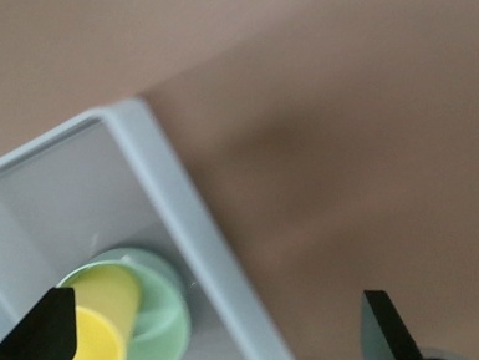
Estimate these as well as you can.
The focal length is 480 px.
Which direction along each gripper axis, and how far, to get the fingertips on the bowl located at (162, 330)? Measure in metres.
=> It's 0.065 meters to the left, 0.140 meters down and 0.229 meters forward.
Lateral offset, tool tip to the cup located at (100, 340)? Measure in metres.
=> Roughly 0.096 meters to the left.
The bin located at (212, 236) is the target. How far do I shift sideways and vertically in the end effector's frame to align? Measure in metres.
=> The in-plane displacement from the gripper axis to the bin located at (212, 236) amounts to 0.024 meters to the left and 0.062 meters down.
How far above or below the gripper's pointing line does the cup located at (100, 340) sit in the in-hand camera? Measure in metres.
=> Looks like 0.110 meters down.
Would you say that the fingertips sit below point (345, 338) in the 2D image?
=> No.
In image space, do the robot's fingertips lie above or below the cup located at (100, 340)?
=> In the picture, the robot's fingertips are above the cup located at (100, 340).
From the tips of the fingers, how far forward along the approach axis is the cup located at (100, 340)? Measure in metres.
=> Estimated 0.161 meters.
